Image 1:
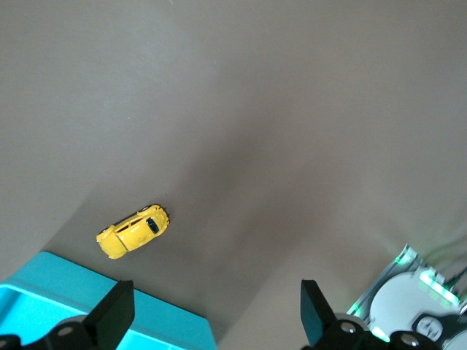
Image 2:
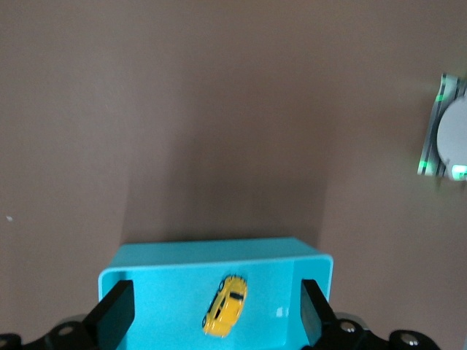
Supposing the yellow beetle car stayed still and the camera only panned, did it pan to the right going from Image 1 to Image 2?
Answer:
no
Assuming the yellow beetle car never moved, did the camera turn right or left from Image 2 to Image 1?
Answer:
right
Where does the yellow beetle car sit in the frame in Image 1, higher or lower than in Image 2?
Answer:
higher
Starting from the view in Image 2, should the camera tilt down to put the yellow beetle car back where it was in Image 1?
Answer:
yes
